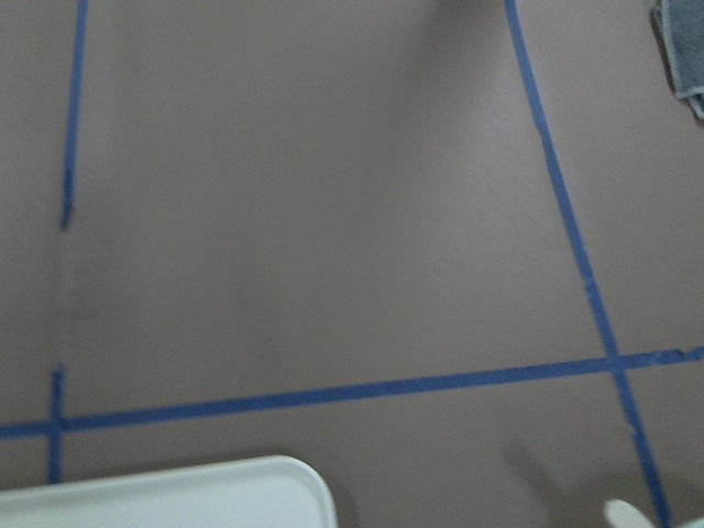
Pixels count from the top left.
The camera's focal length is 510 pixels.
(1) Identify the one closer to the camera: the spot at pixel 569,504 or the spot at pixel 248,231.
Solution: The spot at pixel 569,504
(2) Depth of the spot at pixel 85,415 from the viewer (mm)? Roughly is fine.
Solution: 380 mm
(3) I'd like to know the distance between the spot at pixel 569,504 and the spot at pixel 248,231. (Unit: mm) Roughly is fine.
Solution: 311 mm
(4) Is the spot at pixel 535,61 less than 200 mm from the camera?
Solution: No
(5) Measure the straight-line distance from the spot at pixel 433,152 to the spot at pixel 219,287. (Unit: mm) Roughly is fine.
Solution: 219 mm
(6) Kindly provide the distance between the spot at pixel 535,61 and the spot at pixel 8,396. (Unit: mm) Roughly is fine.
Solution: 527 mm
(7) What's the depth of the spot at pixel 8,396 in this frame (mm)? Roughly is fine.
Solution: 388 mm
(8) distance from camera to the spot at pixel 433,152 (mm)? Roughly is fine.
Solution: 453 mm
